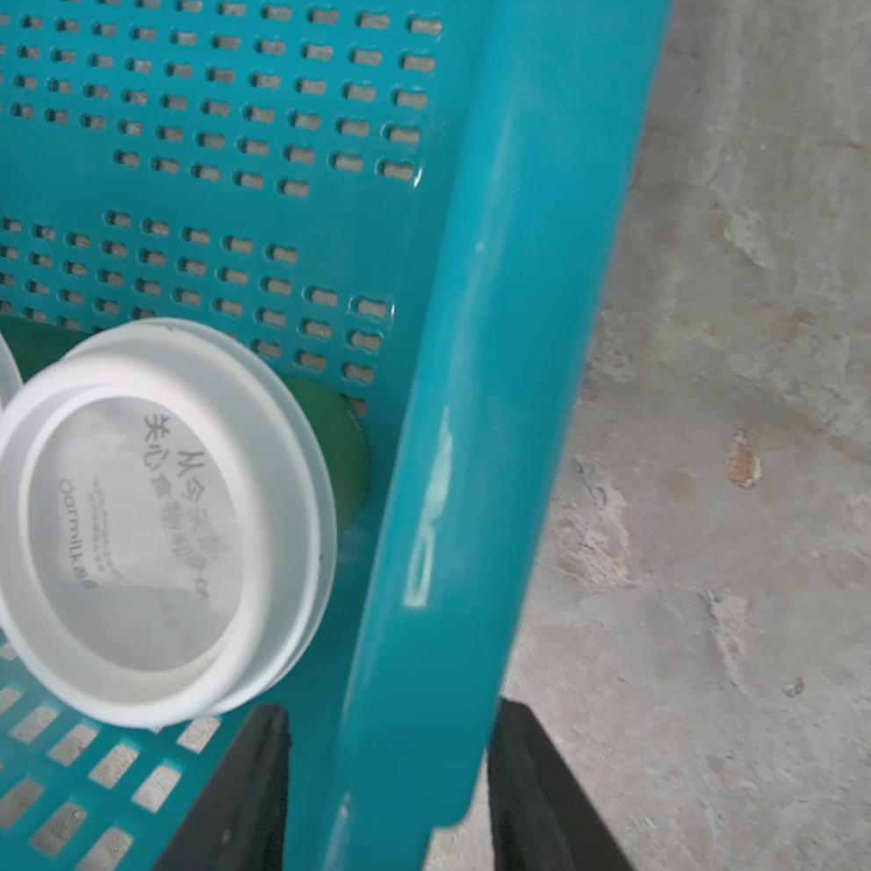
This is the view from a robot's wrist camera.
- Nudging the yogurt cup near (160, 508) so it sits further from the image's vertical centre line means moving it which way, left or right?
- left
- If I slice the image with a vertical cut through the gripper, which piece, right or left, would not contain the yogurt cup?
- right
